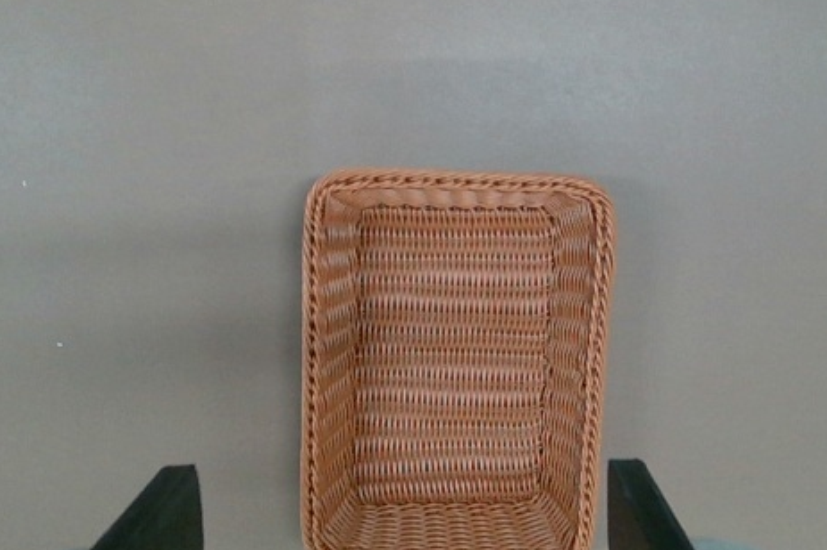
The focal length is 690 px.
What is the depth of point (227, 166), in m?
0.590
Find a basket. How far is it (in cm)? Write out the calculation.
Position in the image: (456, 286)
Endpoints: (303, 370), (602, 375)
Apparent span = √((602 − 303)² + (375 − 370)²) = 299 px
Physical span ≈ 24.0 cm
Depth = focal length × physical span ÷ apparent span = 690 × 24.0 ÷ 299 = 55.4 cm
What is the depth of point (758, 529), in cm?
63.7
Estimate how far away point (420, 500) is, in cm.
62.7
